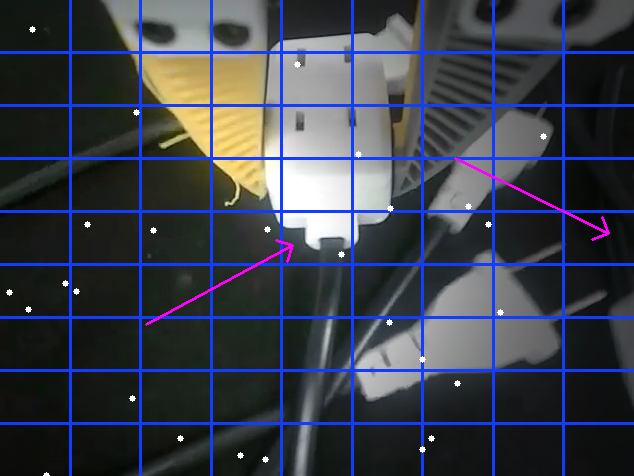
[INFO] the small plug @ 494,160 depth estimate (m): 0.109
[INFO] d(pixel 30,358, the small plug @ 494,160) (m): 0.113
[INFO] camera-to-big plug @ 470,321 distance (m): 0.090
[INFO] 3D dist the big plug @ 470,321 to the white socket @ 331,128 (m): 0.049
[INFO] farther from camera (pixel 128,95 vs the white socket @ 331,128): pixel 128,95
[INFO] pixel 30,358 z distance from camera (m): 0.096
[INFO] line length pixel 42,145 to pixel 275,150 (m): 0.075
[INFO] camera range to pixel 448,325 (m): 0.089
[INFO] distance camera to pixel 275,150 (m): 0.096
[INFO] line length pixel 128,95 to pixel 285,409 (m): 0.104
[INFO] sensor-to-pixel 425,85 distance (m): 0.089
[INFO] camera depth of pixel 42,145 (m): 0.126
